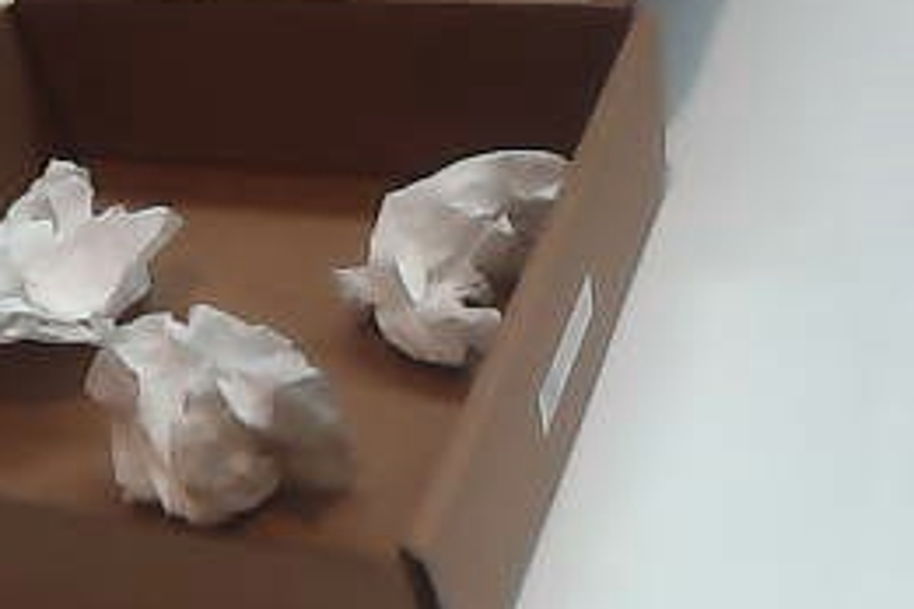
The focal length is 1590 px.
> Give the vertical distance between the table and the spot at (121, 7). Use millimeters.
approx. 55 millimeters
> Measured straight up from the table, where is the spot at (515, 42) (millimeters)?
approx. 48 millimeters
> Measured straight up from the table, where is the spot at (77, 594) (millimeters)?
approx. 31 millimeters
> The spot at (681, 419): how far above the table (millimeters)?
approx. 0 millimeters
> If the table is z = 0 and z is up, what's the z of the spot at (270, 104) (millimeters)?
approx. 24 millimeters
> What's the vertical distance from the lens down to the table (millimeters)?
approx. 294 millimeters
